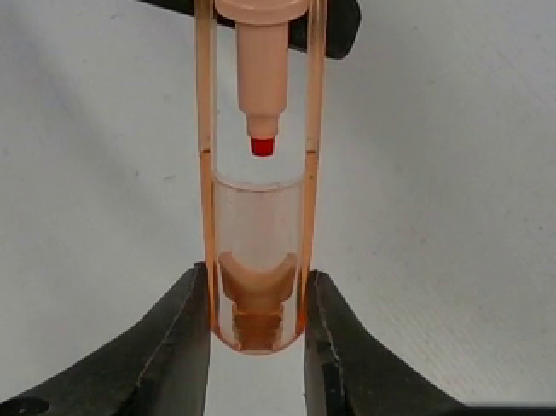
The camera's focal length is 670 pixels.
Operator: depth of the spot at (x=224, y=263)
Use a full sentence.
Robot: From where the picture was taken, the spot at (x=224, y=263) is about 136 mm away.
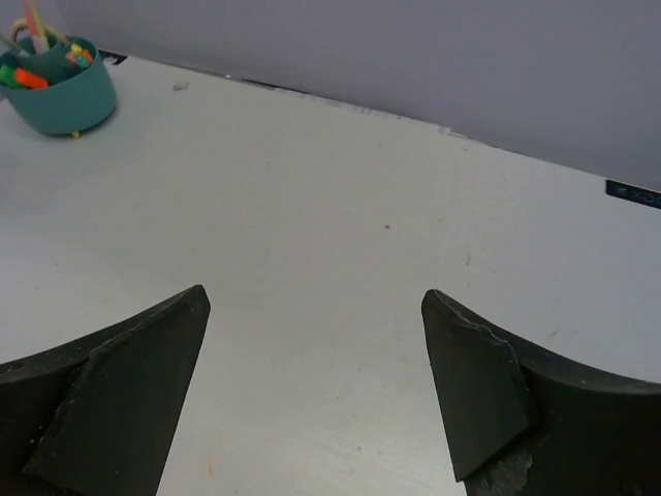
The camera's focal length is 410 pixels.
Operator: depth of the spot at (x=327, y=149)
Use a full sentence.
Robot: From where the picture was taken, the spot at (x=327, y=149) is about 626 mm away.
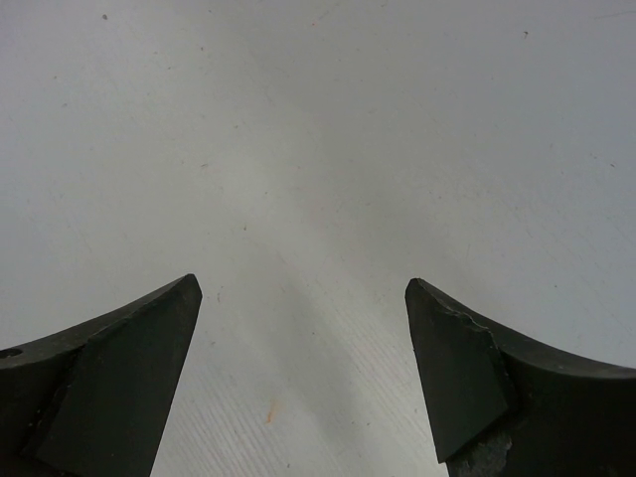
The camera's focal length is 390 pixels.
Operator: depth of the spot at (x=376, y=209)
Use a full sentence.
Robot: From where the picture was taken, the spot at (x=376, y=209) is about 311 mm away.
